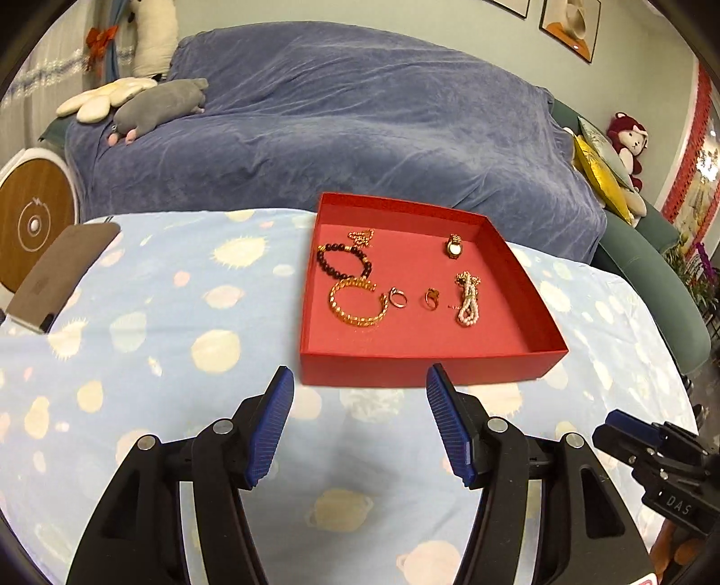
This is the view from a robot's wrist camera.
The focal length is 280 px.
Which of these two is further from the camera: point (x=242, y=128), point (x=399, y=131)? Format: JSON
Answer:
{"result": "point (x=399, y=131)"}
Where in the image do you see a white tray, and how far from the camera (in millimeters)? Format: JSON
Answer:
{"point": null, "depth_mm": null}
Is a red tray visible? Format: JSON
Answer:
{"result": true}
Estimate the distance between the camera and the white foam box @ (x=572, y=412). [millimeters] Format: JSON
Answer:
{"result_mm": null}
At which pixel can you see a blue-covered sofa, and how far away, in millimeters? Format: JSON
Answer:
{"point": [338, 126], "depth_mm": 770}
